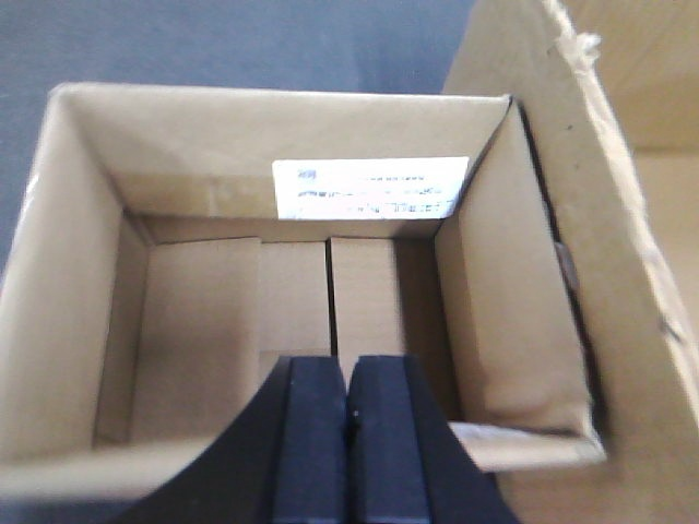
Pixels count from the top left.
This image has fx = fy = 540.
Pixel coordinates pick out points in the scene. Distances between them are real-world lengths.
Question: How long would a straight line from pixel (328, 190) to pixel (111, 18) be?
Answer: 12.4 inches

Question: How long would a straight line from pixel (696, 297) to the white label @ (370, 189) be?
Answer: 9.3 inches

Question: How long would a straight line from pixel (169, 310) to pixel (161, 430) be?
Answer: 2.7 inches

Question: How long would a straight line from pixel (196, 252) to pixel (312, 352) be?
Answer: 3.8 inches

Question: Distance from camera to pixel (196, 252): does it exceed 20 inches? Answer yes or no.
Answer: no

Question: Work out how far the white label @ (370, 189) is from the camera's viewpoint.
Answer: 11.4 inches

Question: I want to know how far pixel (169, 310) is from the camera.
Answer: 12.9 inches

